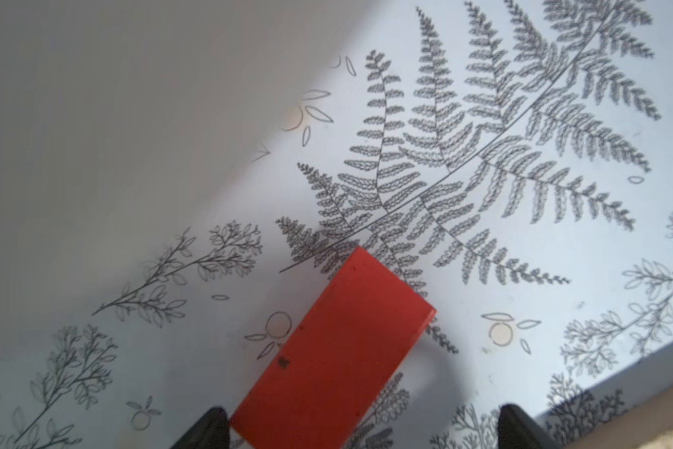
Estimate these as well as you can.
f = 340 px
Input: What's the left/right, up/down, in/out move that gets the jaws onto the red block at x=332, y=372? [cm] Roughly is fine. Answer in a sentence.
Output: The hand-frame displacement from the fingertips to the red block at x=332, y=372 is 1 centimeter to the left, 1 centimeter up and 1 centimeter forward.
